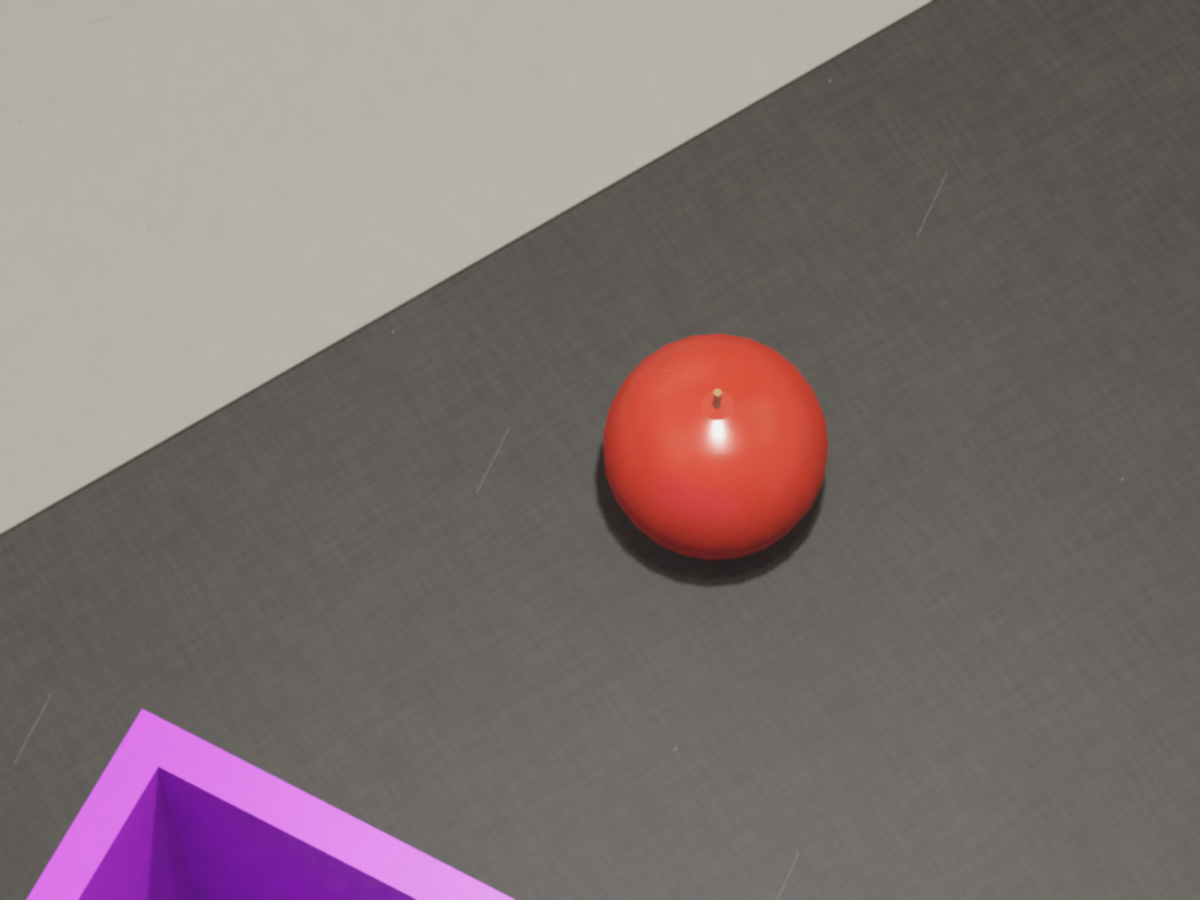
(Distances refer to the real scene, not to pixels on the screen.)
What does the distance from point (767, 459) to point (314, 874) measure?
0.226 m

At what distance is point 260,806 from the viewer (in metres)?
1.323

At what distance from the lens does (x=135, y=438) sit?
227.5 centimetres

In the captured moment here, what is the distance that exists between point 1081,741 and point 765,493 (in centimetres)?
13.3

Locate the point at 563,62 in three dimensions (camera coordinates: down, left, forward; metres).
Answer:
(-0.196, 0.018, 2.354)

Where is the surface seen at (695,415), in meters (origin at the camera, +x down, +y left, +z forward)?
(-0.011, -0.030, 1.481)

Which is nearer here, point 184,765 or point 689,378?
point 184,765

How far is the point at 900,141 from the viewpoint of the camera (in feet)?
5.227

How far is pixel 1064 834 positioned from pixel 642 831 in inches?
5.34

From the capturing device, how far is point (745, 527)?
1489mm

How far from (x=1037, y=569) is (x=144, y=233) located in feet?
2.894

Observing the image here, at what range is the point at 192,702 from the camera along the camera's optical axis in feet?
4.973

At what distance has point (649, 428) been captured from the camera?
4.872ft

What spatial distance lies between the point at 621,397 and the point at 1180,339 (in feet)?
0.653

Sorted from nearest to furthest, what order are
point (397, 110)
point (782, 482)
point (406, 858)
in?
1. point (406, 858)
2. point (782, 482)
3. point (397, 110)

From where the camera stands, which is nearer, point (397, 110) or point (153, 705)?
point (153, 705)

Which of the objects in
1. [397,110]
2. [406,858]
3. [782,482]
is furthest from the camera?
[397,110]

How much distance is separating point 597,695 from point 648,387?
0.104 meters

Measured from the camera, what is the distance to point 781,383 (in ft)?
4.893

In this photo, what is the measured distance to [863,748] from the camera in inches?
59.36

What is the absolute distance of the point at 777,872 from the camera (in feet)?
4.893

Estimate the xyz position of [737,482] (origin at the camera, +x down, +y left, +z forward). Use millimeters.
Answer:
(10, -44, 1479)
